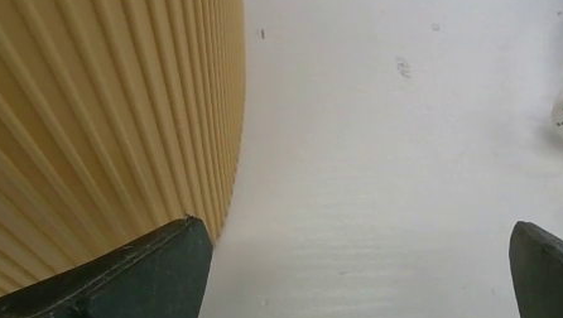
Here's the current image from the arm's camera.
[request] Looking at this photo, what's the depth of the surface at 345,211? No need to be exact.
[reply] Looks like 23cm.
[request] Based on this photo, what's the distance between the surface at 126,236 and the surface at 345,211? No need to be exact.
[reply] 10cm or so.
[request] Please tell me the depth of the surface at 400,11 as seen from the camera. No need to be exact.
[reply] Estimated at 29cm.
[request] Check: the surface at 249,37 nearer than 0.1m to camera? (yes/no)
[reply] No.
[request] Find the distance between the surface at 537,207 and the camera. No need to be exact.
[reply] It's roughly 22cm from the lens.
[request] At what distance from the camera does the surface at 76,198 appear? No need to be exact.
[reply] About 13cm from the camera.
